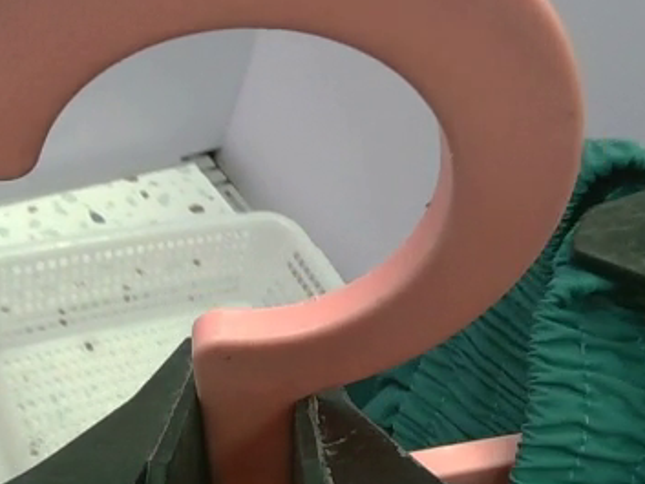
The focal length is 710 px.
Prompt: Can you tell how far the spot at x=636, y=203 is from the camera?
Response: About 15.3 centimetres

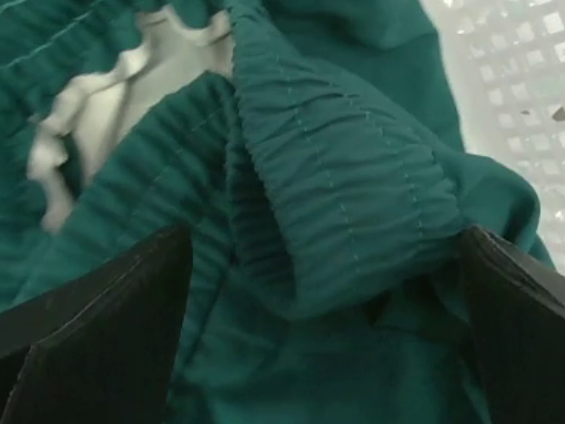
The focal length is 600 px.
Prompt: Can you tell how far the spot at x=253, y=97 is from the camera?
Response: About 13.0 centimetres

